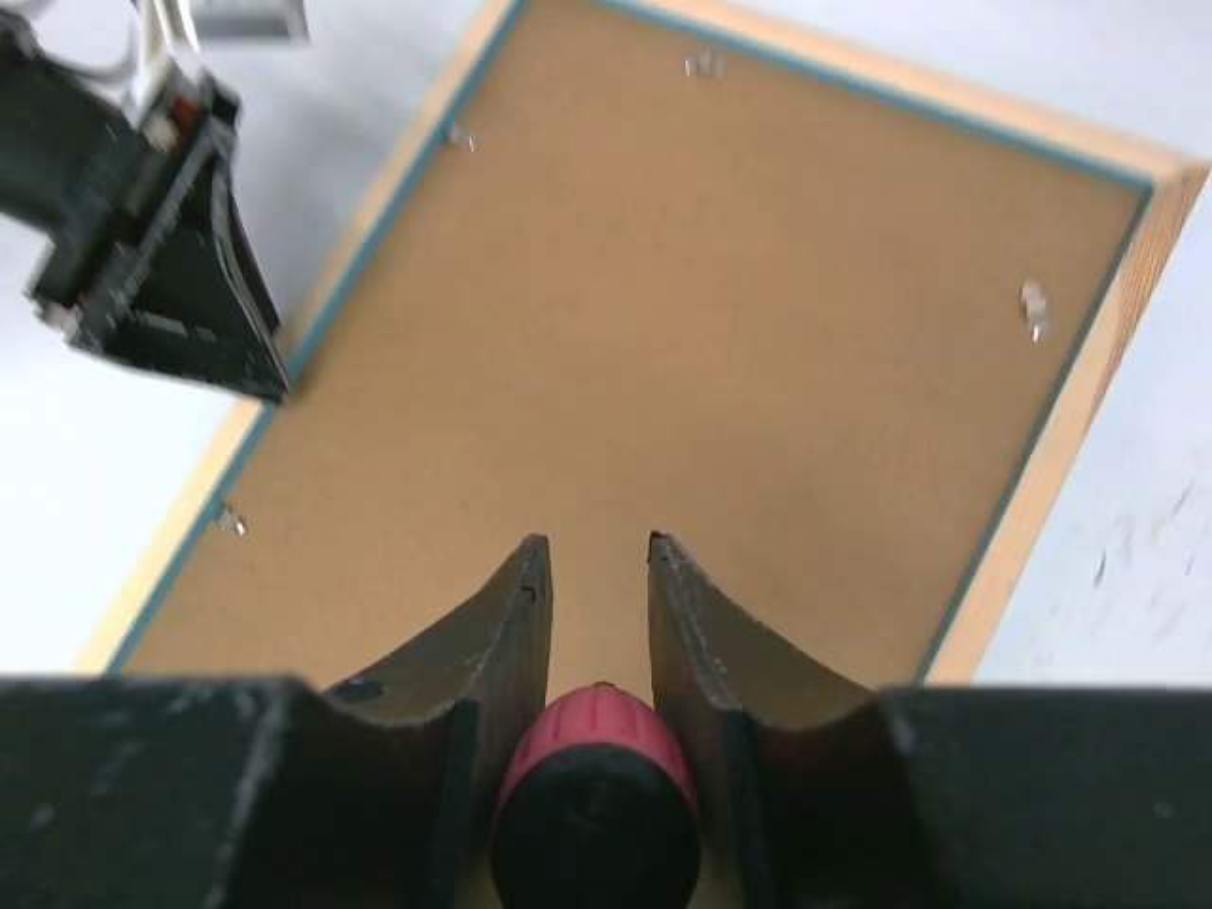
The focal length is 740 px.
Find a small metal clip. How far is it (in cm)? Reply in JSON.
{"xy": [1033, 298], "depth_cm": 30.9}
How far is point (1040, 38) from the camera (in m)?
0.34
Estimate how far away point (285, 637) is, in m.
0.33
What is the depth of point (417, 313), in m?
0.35
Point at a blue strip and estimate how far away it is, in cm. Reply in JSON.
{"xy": [468, 86], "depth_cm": 37.9}
